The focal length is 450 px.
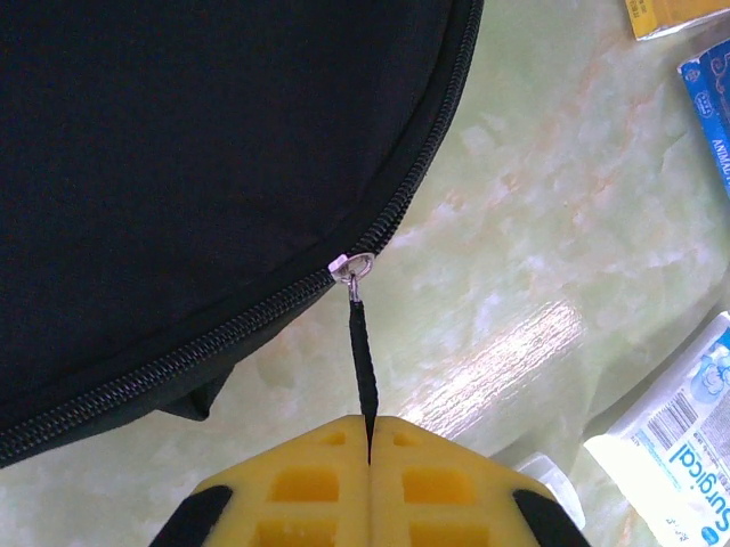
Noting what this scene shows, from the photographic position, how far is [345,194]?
0.625 feet

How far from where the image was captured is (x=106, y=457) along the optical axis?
0.188 m

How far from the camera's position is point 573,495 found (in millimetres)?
212

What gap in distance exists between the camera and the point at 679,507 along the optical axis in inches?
9.08

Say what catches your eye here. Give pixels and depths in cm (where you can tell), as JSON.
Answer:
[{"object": "silver zipper slider", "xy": [351, 268]}, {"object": "zipper track", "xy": [229, 335], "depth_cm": 14.0}, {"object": "thin black zipper pull cord", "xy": [363, 365]}, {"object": "student bag", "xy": [184, 149], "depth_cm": 18.0}]

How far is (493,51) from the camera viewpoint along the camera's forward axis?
0.212m

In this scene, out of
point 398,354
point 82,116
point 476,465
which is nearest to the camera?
point 476,465

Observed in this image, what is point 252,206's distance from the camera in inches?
7.30

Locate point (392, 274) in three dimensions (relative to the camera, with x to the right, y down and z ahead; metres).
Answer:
(0.013, 0.000, 0.208)

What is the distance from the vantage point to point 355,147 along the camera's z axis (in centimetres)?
19.3

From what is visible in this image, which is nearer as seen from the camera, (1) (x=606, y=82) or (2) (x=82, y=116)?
(2) (x=82, y=116)

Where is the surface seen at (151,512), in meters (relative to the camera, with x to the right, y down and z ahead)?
(-0.093, 0.104, 0.192)

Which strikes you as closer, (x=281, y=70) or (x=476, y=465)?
(x=476, y=465)

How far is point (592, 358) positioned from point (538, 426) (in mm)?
45

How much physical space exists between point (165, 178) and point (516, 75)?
0.167 meters

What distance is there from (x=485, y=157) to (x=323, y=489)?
0.180 m

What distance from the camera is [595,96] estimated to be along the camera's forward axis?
0.224 m

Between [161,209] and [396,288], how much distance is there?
0.348 ft
